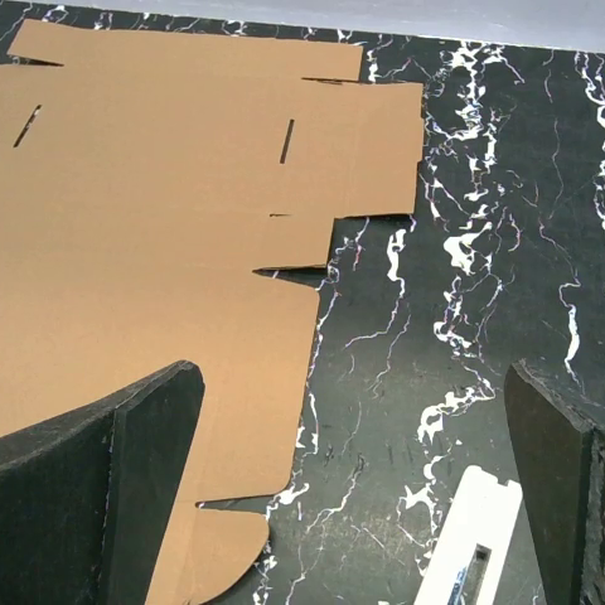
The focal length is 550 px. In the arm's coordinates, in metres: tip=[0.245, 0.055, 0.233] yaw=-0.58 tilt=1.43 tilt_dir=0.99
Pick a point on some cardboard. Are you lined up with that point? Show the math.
Cardboard: at (115, 179)
Going straight down, the gripper lands at: (370, 527)
Error right in the picture ≈ -0.229 m
Error up in the picture ≈ 0.296 m
Picture right, in the arm's axes = (cos(yaw), sin(yaw)) = (cos(-0.58), sin(-0.58)) = (0.836, -0.548)
Picture up, in the arm's axes = (-sin(yaw), cos(yaw)) = (0.548, 0.836)
Move = error right × picture right + error up × picture up = -0.229 × (0.836, -0.548) + 0.296 × (0.548, 0.836) = (-0.029, 0.373) m
Target = tip + move = (0.245, 0.055) + (-0.029, 0.373) = (0.216, 0.428) m
Distance to move = √((-0.029)² + 0.373²) = 0.374 m
Lined up (within 0.02 m)? 0.374 ≥ 0.02, so no
